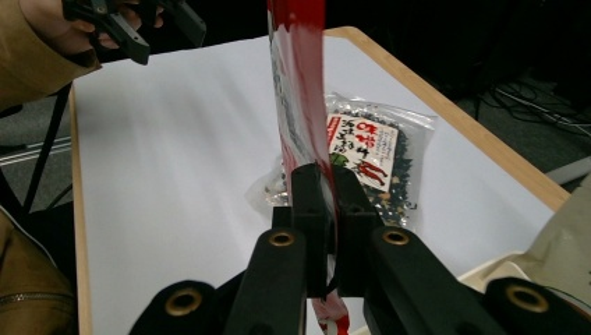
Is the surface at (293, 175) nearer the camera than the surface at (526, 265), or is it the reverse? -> the surface at (293, 175)
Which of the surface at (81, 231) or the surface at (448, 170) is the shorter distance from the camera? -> the surface at (81, 231)
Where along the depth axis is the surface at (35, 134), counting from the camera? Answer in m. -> 1.311m
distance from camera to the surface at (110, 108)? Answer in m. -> 0.447m
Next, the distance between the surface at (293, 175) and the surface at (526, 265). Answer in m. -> 0.279m
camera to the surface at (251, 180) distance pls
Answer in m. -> 0.375m
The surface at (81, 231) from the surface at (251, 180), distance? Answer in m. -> 0.193m
